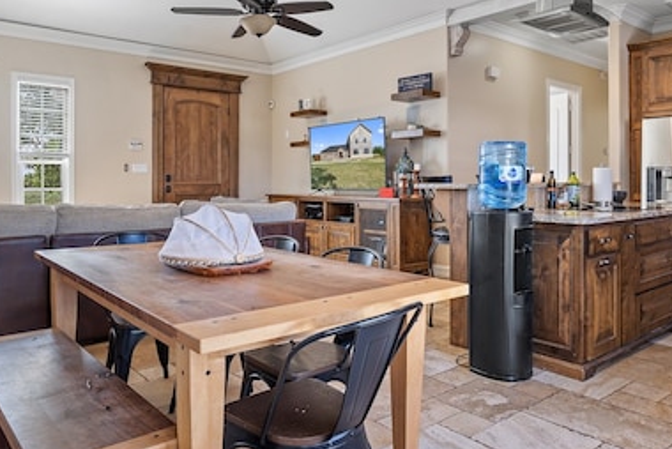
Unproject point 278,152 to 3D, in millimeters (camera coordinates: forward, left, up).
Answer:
(8447, 859, 1108)

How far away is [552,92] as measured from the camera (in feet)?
24.9

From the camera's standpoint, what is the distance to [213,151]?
8006mm

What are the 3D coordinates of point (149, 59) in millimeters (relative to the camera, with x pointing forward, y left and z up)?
(7474, 2487, 2235)

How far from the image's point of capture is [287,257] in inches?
99.7

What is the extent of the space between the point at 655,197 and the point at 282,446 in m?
5.08

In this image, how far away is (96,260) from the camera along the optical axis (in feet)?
7.96

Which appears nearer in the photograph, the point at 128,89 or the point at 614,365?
the point at 614,365

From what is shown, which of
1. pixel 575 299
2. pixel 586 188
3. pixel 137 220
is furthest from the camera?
pixel 586 188

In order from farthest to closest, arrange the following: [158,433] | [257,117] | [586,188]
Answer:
[257,117]
[586,188]
[158,433]

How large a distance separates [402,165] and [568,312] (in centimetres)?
318

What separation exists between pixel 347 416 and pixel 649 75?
210 inches

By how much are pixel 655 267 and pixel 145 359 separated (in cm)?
328

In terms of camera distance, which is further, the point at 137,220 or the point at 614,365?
the point at 137,220

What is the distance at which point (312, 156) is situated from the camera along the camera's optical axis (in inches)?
287

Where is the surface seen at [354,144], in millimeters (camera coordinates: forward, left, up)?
(6602, -236, 979)

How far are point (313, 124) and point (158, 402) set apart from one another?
5.54 meters

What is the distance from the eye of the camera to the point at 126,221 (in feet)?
12.3

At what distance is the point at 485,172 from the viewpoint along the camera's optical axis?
116 inches

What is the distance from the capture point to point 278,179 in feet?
27.8

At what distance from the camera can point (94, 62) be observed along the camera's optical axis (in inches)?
279

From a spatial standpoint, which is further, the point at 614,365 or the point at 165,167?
the point at 165,167

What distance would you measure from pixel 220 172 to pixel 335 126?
6.85ft
